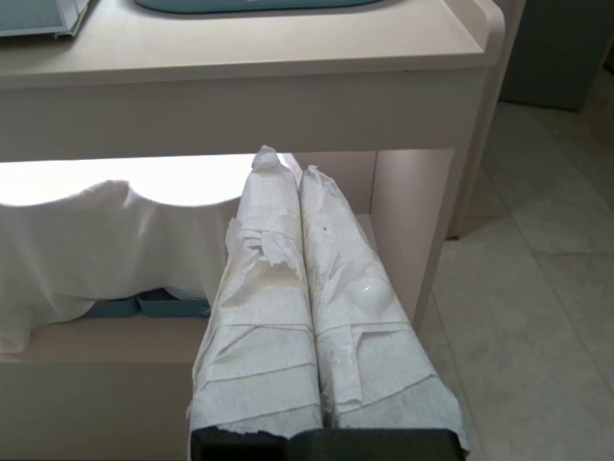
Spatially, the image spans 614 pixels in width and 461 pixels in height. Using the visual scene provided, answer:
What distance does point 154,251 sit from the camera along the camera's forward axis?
0.735 m

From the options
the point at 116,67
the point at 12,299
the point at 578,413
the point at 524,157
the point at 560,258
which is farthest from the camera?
the point at 524,157

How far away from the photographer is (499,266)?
1489 mm

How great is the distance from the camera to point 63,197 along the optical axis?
69.7 cm

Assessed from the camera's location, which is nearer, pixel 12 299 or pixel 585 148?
pixel 12 299

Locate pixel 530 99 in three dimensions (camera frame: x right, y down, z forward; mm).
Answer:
(882, -523, 2094)

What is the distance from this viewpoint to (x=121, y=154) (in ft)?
1.683

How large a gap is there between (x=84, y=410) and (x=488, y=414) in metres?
0.861

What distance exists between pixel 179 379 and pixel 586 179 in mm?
1532

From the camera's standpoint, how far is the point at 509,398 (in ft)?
3.973

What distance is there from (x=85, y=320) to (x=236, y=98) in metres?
0.549

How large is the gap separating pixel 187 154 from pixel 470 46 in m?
0.291

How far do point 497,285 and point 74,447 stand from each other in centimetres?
112.2

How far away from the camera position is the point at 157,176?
71.5cm

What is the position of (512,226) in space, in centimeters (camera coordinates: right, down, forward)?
(61.7, -1.5, 160.2)

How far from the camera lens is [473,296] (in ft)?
4.619

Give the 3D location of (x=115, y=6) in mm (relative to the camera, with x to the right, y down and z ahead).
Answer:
(-224, -262, 560)

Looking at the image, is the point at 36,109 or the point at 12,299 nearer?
the point at 36,109

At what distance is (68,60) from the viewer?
457mm

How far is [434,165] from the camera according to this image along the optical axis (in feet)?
1.995

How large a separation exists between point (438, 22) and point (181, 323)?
23.45 inches

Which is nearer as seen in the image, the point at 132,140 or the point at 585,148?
the point at 132,140

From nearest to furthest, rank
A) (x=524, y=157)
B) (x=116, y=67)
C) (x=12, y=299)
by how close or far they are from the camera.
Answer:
1. (x=116, y=67)
2. (x=12, y=299)
3. (x=524, y=157)
